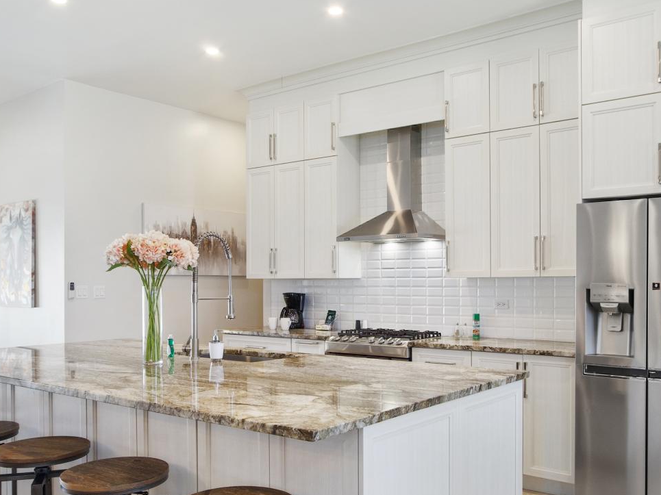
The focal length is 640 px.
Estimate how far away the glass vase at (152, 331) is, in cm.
310.2
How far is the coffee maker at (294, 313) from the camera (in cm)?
565.2
